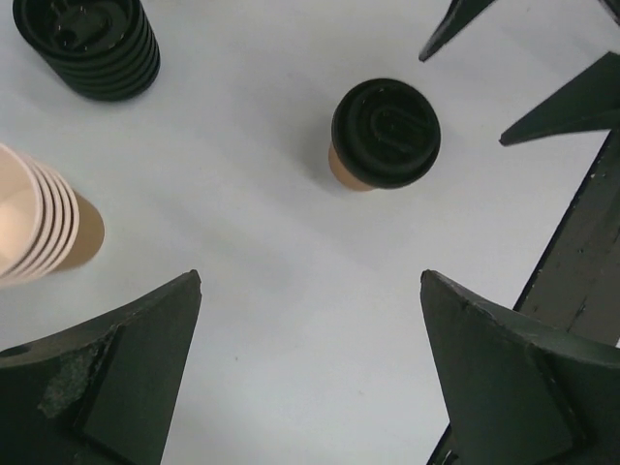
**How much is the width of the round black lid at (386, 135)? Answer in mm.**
86 millimetres

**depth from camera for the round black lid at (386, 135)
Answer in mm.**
286 millimetres

